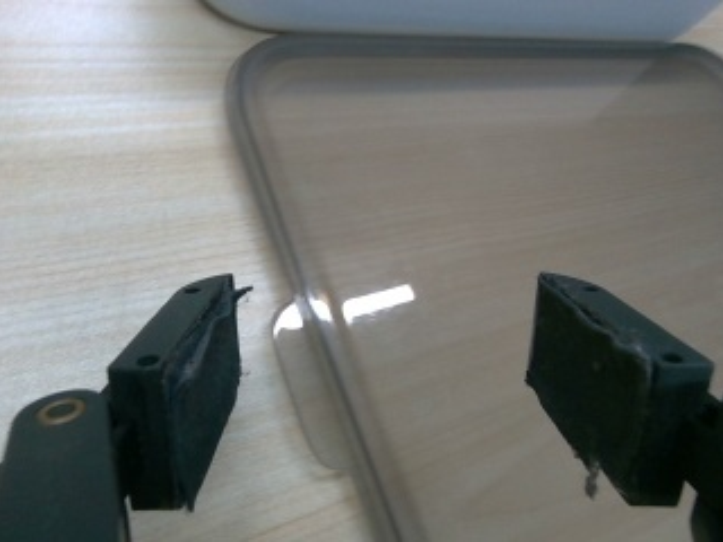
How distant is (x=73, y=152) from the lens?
0.444ft

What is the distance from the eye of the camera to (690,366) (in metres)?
0.066

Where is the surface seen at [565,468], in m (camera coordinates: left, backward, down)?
(-0.061, -0.148, 0.059)

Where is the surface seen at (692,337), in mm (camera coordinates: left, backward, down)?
(-130, -195, 26)

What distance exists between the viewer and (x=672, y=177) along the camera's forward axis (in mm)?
242

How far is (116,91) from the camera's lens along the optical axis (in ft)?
0.490

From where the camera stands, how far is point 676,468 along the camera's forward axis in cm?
7.1

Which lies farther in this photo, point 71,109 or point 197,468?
point 71,109

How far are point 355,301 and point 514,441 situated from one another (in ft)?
0.204

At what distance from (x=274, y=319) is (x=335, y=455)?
0.129 ft

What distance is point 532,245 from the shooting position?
7.29 inches

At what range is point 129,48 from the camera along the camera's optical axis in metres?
0.158

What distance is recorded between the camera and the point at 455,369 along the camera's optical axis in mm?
149

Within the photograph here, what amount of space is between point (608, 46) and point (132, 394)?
30.3 centimetres

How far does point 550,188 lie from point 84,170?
170mm

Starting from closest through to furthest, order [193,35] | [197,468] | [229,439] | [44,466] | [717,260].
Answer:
[44,466] → [197,468] → [229,439] → [193,35] → [717,260]

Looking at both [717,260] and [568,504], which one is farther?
[717,260]

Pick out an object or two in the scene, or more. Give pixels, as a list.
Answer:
- box (455, 14)
